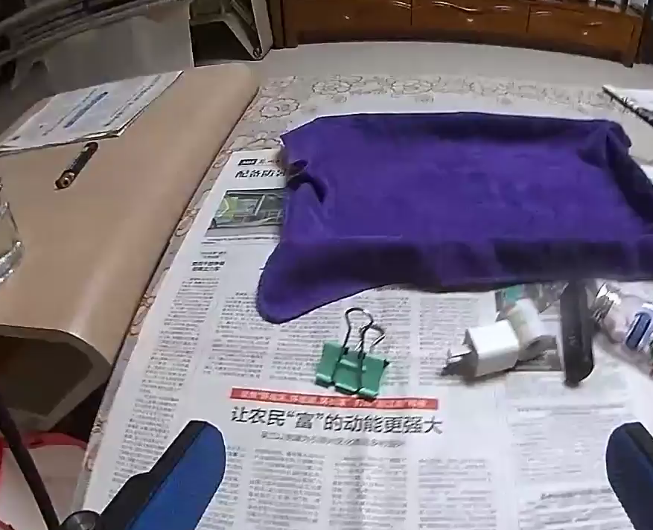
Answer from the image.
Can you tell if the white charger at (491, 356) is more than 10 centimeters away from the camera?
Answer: Yes.
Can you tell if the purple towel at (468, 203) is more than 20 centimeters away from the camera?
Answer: Yes.
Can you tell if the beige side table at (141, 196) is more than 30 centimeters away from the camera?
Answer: Yes.
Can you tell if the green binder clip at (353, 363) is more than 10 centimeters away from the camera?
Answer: Yes.
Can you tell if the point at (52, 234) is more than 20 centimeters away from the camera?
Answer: Yes.
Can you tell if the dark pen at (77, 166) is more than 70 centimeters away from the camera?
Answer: No.
